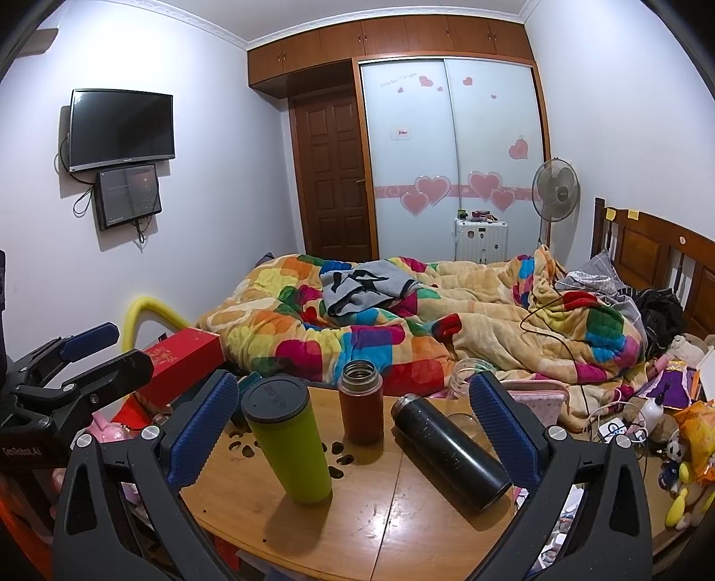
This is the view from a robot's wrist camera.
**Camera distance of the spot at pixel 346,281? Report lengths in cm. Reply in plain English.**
The depth is 100.6 cm.

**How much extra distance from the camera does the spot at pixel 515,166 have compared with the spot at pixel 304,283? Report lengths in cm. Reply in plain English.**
About 54.0 cm.

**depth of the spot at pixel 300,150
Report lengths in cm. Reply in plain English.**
Estimated at 275.9 cm.

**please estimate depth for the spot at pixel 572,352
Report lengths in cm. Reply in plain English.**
Maybe 58.1 cm.

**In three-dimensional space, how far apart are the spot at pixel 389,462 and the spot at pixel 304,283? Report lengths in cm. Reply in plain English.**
97.9 cm or so.

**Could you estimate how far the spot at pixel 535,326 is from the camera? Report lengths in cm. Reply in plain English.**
I'd estimate 70.1 cm.

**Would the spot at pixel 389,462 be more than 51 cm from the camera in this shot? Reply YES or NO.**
NO

